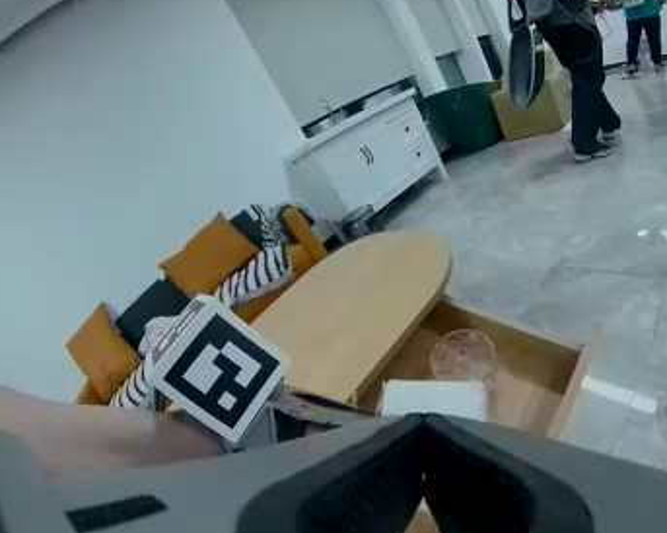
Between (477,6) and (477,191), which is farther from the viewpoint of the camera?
(477,6)

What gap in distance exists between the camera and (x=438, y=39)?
2.910m

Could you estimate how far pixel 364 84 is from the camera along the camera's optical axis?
2.613 meters

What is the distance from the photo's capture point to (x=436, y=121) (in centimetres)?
254.5

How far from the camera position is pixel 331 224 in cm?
248.5

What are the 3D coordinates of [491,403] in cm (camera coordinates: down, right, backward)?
(20.6, 21.9, -36.2)

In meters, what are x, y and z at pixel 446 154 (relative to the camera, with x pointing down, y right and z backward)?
(-1.241, 1.167, -2.921)

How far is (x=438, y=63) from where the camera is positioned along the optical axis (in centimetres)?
311.3

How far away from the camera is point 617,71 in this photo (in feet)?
8.248

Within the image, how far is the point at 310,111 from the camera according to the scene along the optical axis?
243.9 centimetres

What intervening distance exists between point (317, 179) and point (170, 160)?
1.015 meters

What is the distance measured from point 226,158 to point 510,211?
190.2 centimetres

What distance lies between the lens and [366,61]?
258.8cm

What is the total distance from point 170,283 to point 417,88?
2990 mm

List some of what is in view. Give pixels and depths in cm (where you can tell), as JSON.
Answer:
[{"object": "glass", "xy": [459, 349]}, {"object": "napkin", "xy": [436, 399], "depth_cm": 23.9}, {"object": "drawer", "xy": [551, 356], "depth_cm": 33.9}]

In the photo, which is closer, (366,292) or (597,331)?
(597,331)

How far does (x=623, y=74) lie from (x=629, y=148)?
298.6cm

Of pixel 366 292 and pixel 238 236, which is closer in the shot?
pixel 366 292
